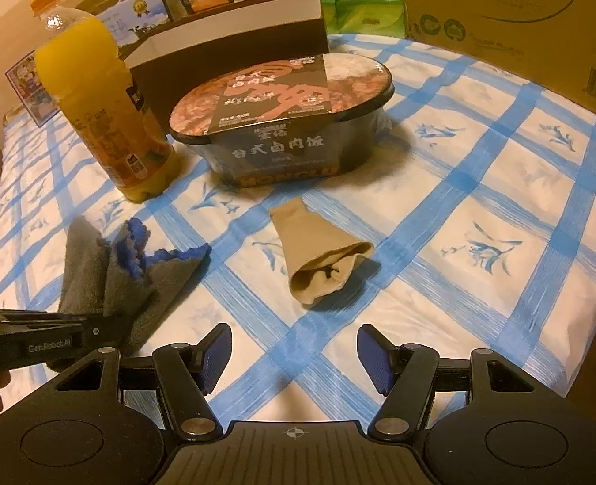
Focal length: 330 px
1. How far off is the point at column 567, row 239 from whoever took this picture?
Around 8.5 inches.
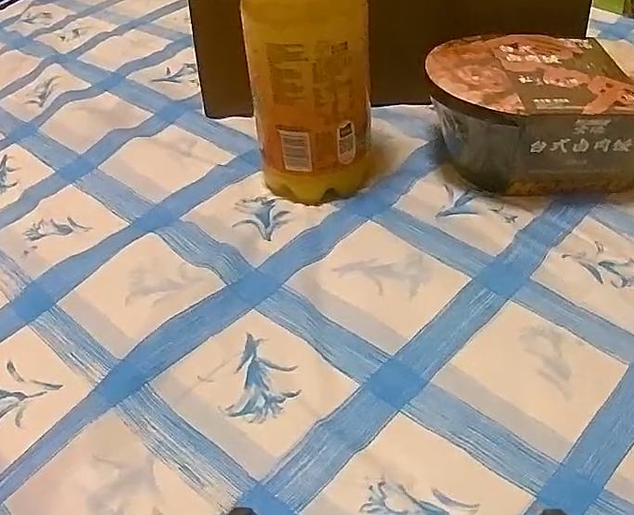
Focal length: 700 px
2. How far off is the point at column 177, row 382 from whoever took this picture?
Around 15.6 inches.
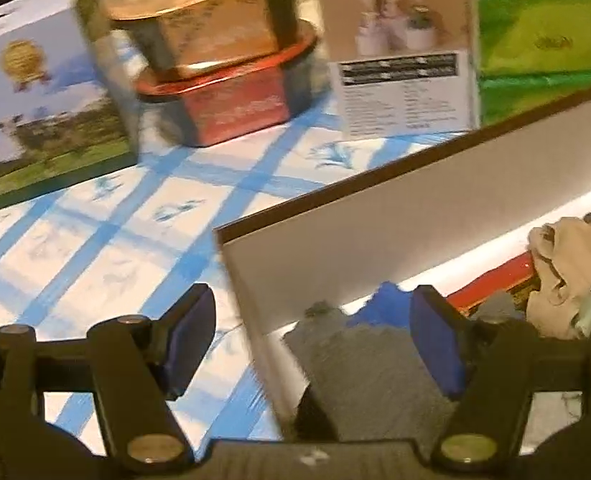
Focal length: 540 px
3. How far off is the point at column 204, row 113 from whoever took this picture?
Around 21.5 inches.
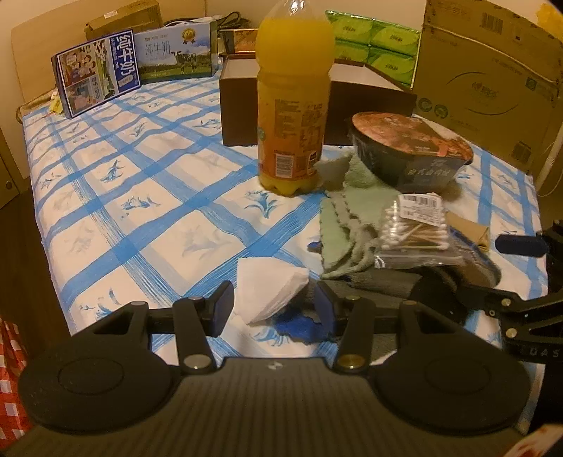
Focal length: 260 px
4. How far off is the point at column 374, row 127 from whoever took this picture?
Around 12.3 inches.
